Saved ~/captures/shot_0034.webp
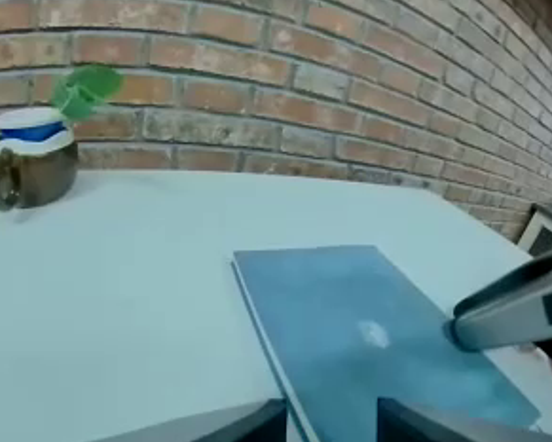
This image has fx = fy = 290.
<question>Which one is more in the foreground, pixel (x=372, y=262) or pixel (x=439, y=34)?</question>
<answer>pixel (x=372, y=262)</answer>
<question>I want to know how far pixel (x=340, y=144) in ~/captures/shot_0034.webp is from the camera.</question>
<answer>23.9 inches</answer>
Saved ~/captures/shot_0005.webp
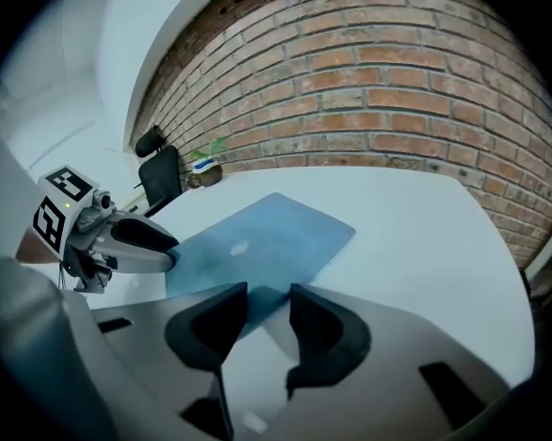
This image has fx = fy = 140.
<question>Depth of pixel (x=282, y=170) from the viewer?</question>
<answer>14.3 inches</answer>
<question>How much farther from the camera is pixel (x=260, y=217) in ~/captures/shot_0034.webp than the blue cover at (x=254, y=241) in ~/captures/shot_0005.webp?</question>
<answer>7.1 inches</answer>
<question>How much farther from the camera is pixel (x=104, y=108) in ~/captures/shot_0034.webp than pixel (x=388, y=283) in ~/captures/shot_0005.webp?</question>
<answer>14.1 inches</answer>
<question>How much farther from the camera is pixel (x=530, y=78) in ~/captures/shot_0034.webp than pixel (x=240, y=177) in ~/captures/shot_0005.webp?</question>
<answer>9.8 inches</answer>
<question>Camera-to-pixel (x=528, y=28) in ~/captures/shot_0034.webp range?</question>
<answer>22.5 inches</answer>
